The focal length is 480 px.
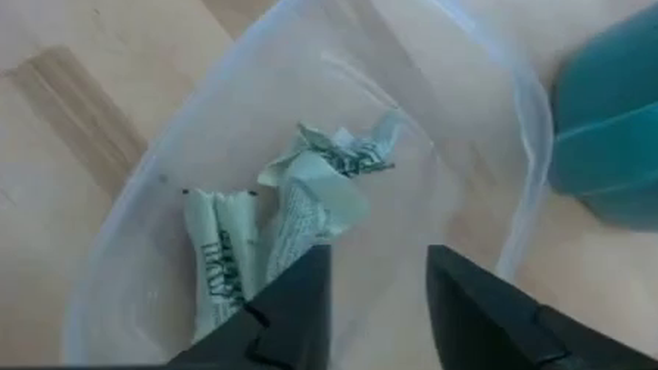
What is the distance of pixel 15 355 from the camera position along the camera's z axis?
0.132 metres

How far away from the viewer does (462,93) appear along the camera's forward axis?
0.647 feet

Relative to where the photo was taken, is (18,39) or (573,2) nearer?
(18,39)

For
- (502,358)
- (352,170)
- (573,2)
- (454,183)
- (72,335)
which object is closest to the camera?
(502,358)

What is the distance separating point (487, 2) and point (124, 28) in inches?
5.86

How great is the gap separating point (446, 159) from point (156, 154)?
10.7 cm

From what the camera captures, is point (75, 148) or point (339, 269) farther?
point (339, 269)

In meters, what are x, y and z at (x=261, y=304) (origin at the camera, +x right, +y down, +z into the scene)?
(-0.011, 0.019, 0.077)

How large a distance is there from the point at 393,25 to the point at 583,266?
0.439 feet

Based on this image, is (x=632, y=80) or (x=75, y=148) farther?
(x=632, y=80)

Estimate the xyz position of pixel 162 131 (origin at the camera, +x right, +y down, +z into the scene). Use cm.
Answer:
(-5.2, -1.7, 15.4)

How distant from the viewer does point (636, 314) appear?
21.7 cm

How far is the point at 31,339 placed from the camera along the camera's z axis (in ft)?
0.438

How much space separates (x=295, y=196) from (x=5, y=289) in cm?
8.5

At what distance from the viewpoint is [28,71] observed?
0.143 metres

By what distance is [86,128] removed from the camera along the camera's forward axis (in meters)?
0.146

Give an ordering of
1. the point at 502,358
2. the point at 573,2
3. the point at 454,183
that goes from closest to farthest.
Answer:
the point at 502,358, the point at 454,183, the point at 573,2

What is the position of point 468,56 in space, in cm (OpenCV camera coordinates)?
(5.9, -5.4, 20.1)

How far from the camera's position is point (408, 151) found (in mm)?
184

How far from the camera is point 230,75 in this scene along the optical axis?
0.164 meters

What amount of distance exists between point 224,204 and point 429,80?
0.321 ft

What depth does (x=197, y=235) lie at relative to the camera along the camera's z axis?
142mm

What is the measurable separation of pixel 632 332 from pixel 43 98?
252 mm
